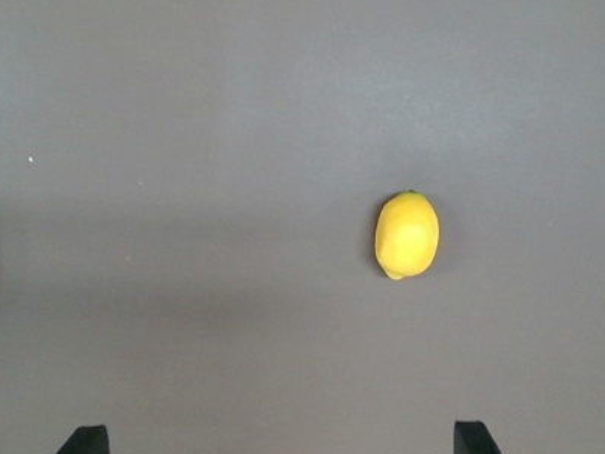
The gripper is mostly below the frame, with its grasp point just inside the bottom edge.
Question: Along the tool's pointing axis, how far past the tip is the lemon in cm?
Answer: 41.3

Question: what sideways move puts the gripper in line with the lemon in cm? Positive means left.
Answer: -10.1

